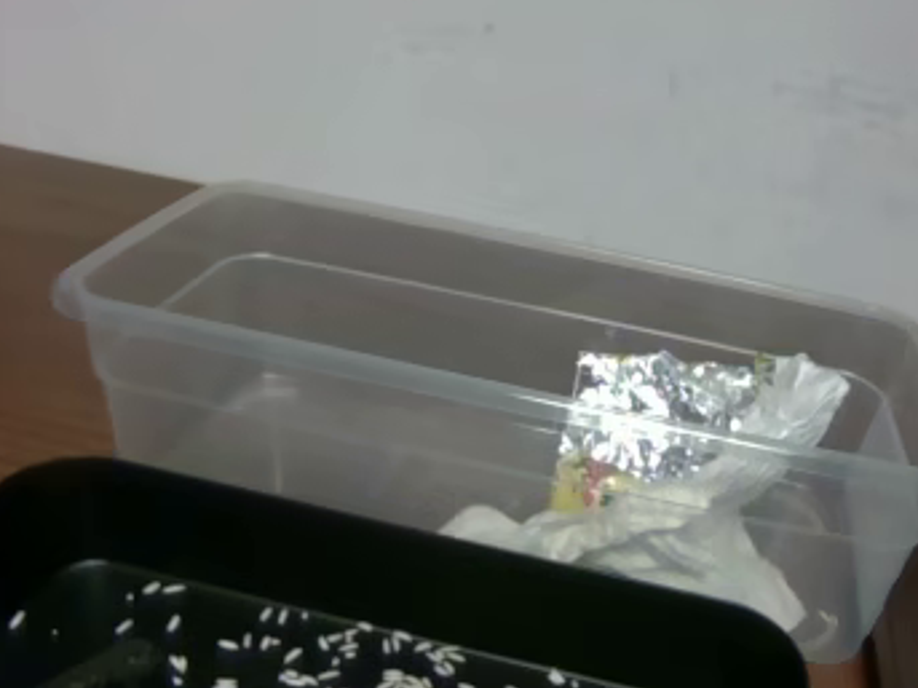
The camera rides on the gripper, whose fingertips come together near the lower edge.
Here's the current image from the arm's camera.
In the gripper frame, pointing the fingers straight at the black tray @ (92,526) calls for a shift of 179 millimetres left and 113 millimetres down.
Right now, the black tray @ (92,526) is 281 millimetres from the gripper tips.
